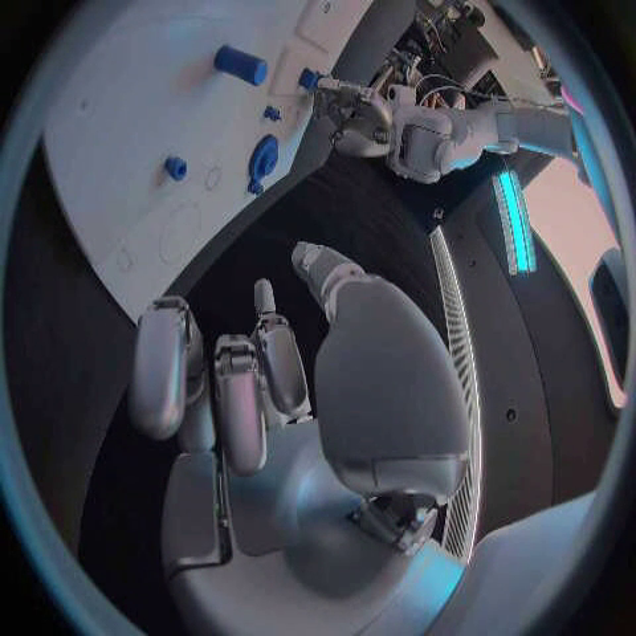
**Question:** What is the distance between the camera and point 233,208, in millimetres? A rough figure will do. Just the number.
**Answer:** 254

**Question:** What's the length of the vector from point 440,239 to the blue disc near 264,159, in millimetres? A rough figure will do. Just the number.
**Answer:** 3355

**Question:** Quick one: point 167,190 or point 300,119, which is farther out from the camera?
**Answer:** point 300,119

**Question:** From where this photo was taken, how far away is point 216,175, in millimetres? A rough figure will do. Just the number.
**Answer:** 168

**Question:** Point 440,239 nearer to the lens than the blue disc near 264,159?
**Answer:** no

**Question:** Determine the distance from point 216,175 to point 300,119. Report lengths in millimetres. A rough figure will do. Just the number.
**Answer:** 197

